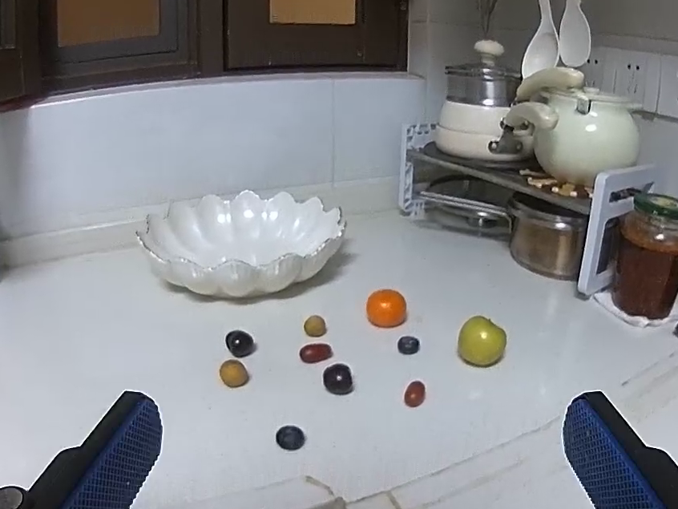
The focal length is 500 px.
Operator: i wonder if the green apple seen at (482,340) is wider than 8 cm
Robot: no
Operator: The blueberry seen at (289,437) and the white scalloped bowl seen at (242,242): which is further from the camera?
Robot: It's the white scalloped bowl.
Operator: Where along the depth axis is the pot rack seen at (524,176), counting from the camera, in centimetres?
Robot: Close to 67.0 cm.
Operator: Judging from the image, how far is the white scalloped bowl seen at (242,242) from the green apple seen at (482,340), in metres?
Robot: About 0.420 m.
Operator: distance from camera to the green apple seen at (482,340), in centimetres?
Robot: I'd say 45.3 cm.
